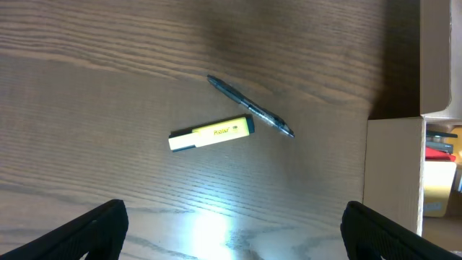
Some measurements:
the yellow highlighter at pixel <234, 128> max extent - 11.6 cm
